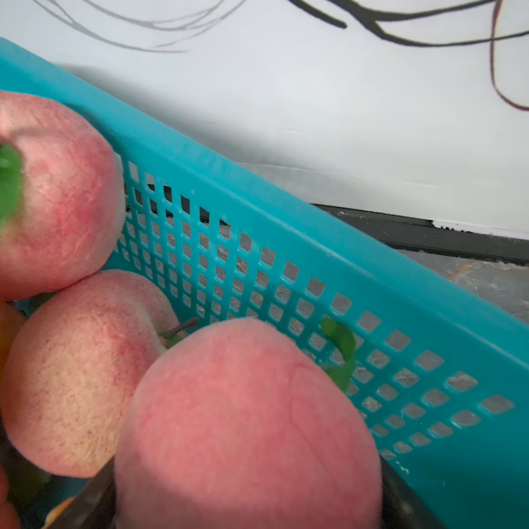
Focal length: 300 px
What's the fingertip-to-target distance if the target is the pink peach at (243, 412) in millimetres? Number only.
36
